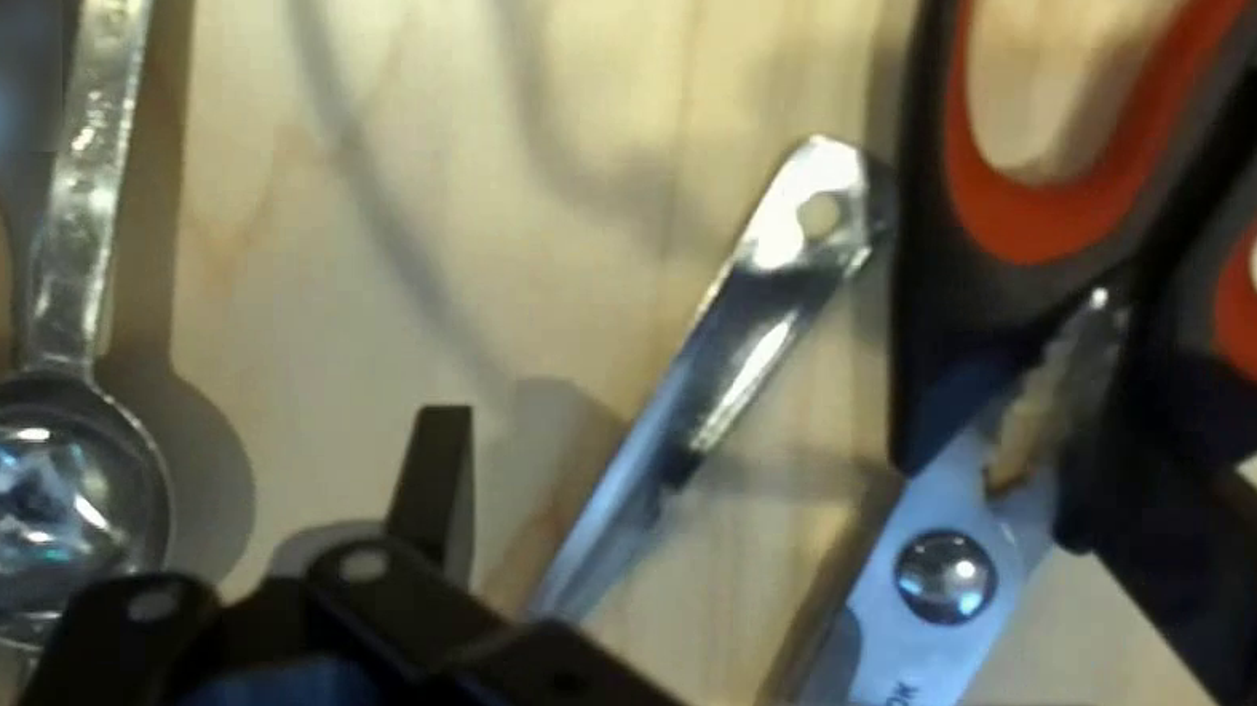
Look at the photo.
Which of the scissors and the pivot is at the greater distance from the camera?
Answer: pivot
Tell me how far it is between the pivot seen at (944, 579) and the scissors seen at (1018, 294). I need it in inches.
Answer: 2.0
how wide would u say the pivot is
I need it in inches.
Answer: 0.6
